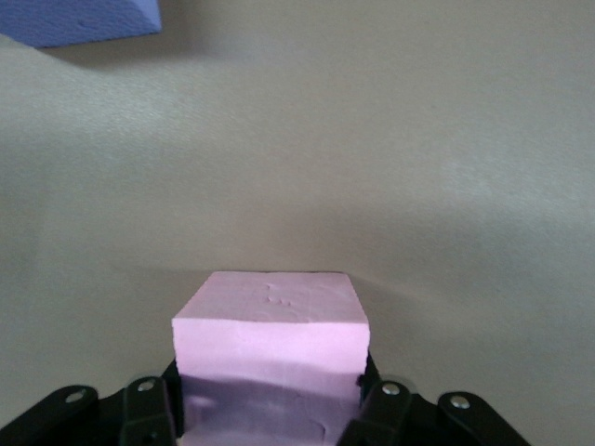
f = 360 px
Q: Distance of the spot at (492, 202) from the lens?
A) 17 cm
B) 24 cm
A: A
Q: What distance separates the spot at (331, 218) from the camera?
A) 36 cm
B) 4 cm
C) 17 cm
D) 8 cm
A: C
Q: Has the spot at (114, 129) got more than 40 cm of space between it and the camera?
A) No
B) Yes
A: A
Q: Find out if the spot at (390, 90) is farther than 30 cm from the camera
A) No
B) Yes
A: A
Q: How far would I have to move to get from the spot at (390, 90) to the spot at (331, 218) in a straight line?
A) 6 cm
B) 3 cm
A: A
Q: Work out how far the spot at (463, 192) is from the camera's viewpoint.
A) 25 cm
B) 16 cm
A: B
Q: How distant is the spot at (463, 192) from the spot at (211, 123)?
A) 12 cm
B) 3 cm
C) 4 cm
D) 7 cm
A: A
